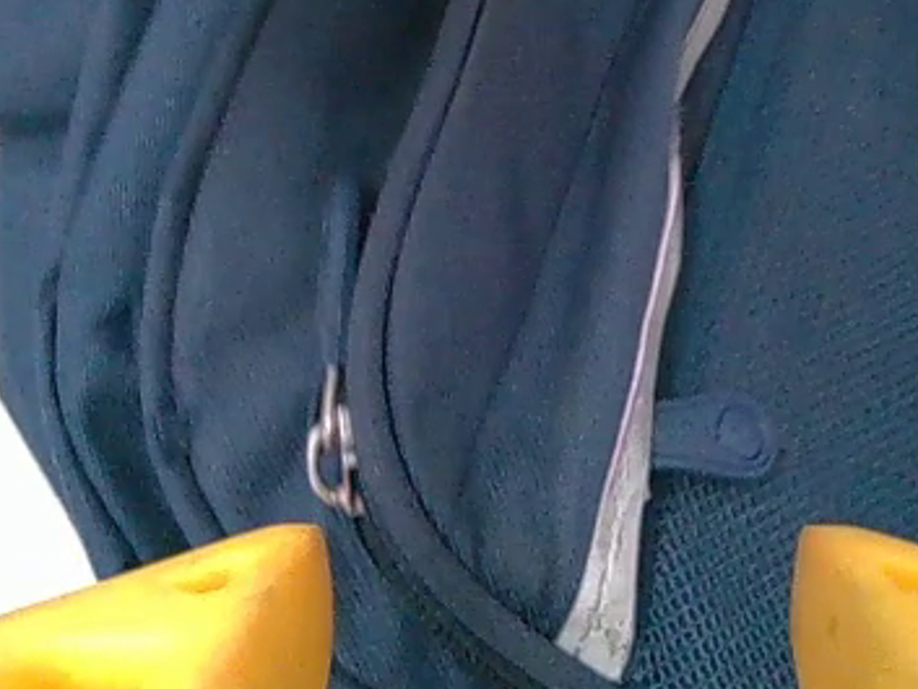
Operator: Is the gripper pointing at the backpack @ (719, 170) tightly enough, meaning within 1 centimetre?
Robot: no
